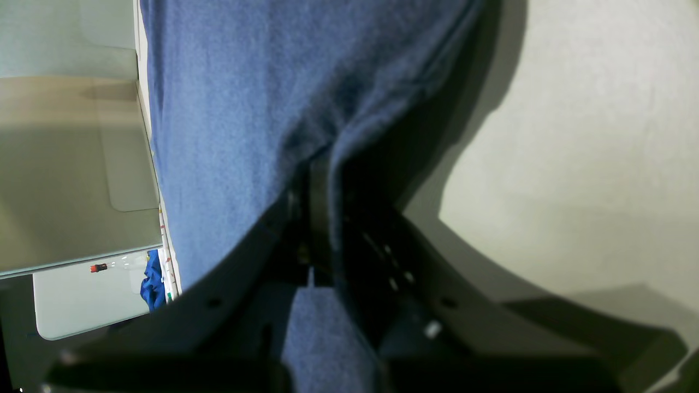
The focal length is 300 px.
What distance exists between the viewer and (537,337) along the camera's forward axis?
5.1 centimetres

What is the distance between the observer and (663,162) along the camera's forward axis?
0.05 m

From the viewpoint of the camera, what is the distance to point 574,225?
0.218 feet

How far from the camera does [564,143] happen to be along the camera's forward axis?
2.58 inches

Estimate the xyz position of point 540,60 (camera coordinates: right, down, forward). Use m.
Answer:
(0.043, -0.031, 0.067)

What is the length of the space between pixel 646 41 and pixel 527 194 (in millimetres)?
36

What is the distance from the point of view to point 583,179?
64 millimetres

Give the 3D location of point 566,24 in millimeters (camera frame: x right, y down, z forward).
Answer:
(46, -36, 62)

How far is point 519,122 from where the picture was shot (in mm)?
72

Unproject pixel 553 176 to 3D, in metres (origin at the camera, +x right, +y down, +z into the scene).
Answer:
(0.046, -0.005, 0.068)

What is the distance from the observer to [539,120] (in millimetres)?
69

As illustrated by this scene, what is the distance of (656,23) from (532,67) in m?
0.02

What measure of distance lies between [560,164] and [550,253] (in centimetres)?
2.1

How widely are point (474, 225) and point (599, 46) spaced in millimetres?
47

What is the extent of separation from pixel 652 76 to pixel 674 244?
3.1cm

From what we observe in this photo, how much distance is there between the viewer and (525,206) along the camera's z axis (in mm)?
74

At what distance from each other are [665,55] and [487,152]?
0.117 feet

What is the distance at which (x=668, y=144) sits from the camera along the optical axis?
5.3cm
